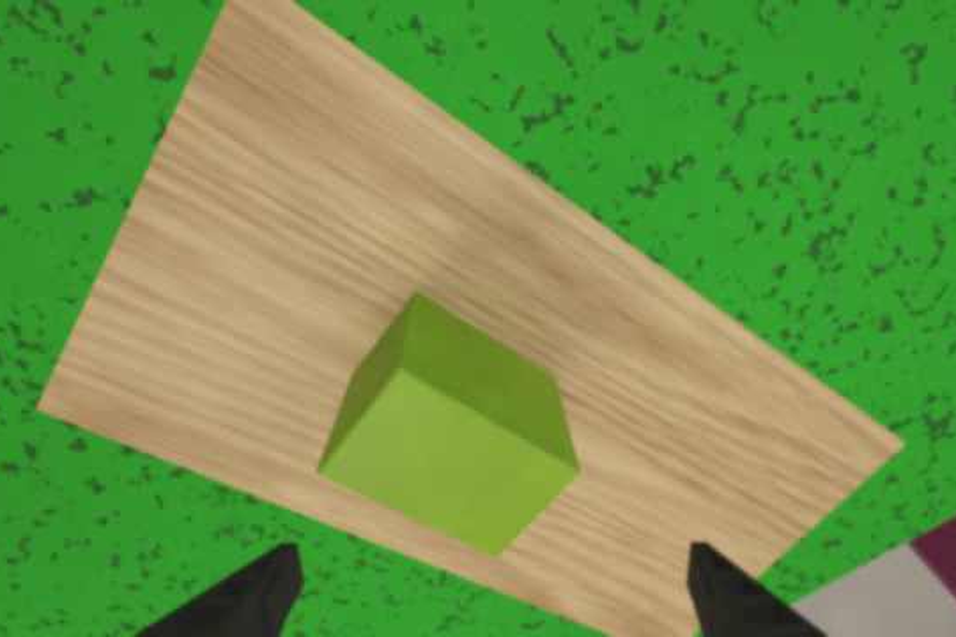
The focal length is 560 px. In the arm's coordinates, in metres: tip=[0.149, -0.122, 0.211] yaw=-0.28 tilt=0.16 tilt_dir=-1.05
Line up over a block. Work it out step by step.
Block: pixel (452, 430)
Spot straight below the gripper: (482, 302)
Offset right in the image: about -0.013 m
Offset up in the image: about -0.019 m
Image right, in the arm's axes = (cos(yaw), sin(yaw)) = (cos(-0.28), sin(-0.28)) = (0.961, -0.276)
Image up, in the arm's axes = (-sin(yaw), cos(yaw)) = (0.276, 0.961)
Move = offset right * image right + offset up * image up = -0.013 * (0.961, -0.276) + (-0.019) * (0.276, 0.961) = (-0.018, -0.015) m
New position = tip + move = (0.149, -0.122) + (-0.018, -0.015) = (0.131, -0.137) m
Distance to move = sqrt((-0.018)^2 + (-0.015)^2) = 0.023 m
Lined up already (within 0.02 m)? 0.023 >= 0.02, so no
